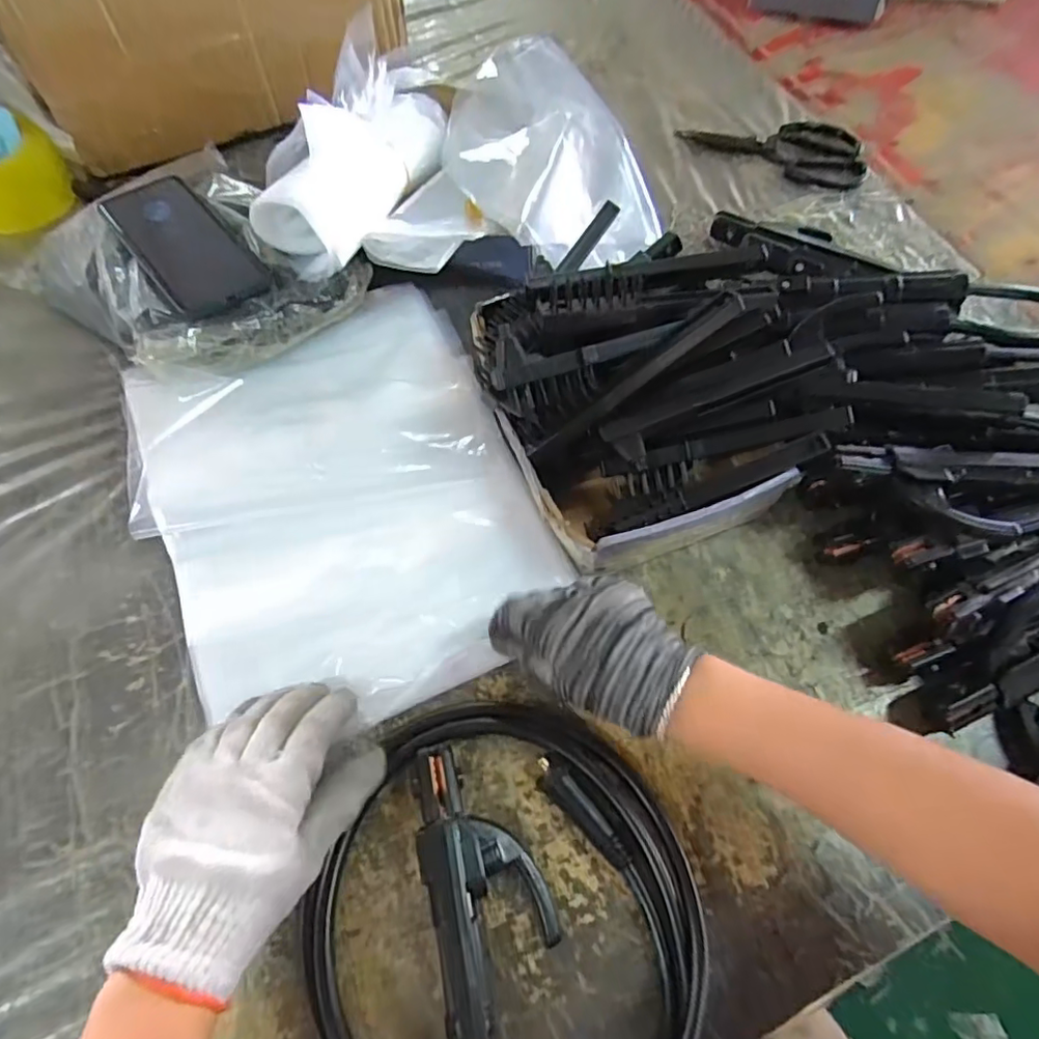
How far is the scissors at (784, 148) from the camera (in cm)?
72.0
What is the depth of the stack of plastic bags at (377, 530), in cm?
46.5
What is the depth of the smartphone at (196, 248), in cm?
50.8
